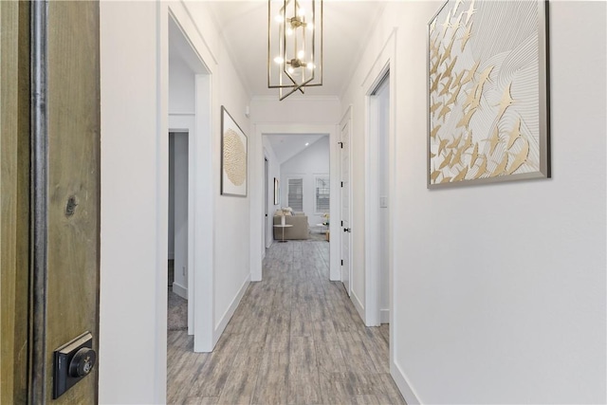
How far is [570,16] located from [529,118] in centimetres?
25

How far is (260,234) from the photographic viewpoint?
14.7 feet

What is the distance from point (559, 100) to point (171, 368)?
253 centimetres

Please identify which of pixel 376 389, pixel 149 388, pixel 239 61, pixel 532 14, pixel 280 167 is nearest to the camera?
pixel 532 14

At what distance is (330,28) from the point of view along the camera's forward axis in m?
2.73

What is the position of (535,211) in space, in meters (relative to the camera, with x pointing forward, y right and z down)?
(0.89, 0.65, 0.02)

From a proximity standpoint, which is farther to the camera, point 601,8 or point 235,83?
point 235,83

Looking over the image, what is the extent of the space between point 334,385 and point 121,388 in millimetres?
1290

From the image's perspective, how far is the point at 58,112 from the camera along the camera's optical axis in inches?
17.3

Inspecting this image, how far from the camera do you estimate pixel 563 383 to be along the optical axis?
2.64ft

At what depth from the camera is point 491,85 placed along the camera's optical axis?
3.48 ft

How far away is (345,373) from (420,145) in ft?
5.14

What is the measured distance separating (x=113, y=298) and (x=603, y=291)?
1.39 metres

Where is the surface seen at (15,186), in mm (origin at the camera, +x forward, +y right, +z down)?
(401, -368, -21)

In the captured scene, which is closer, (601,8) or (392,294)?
(601,8)

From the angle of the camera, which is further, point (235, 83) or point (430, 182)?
point (235, 83)

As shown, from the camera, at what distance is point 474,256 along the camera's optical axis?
118cm

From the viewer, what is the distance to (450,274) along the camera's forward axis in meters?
1.36

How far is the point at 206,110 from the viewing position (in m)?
2.39

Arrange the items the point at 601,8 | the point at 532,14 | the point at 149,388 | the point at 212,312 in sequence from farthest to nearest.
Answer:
the point at 212,312 > the point at 149,388 > the point at 532,14 > the point at 601,8

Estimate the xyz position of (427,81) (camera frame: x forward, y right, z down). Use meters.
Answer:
(1.57, 0.62, -0.61)

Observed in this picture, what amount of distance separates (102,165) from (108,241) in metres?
0.26

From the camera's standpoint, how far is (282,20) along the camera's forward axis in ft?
6.75
